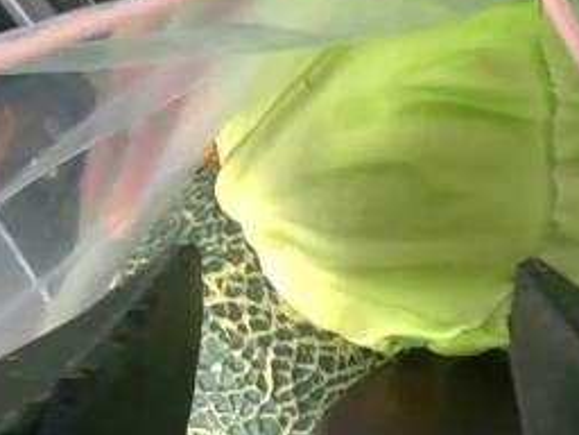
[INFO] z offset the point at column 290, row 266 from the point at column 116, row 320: 67 millimetres
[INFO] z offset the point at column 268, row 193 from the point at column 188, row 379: 36 millimetres
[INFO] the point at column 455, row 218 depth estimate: 170 millimetres
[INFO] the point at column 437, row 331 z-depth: 175 millimetres
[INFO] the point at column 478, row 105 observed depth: 164 millimetres
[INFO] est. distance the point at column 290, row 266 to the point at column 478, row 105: 49 millimetres
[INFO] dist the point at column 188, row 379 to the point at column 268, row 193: 48 millimetres
